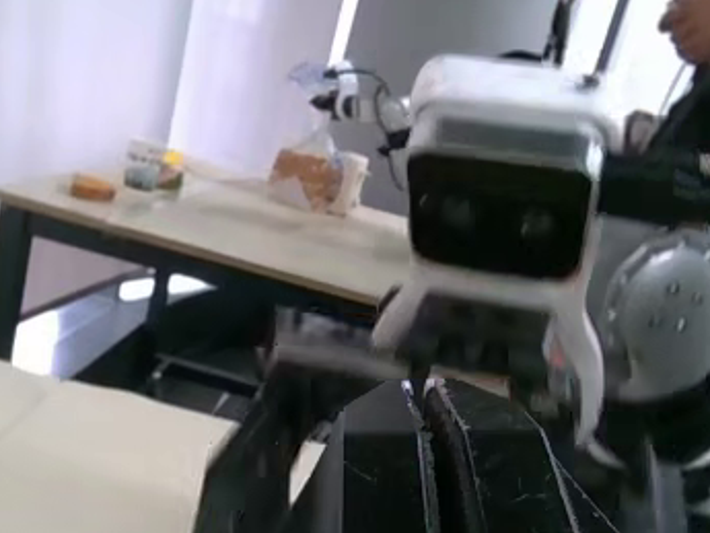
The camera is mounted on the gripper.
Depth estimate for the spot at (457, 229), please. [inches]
Roughly 7.6in from the viewpoint.

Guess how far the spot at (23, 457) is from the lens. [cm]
The spot at (23, 457) sits about 54.5cm away.

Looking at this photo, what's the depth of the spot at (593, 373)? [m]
It's about 0.209m away.

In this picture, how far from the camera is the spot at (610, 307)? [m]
The spot at (610, 307) sits about 0.301m away.

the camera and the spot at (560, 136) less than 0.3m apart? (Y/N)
Y

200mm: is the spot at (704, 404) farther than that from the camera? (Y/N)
Y

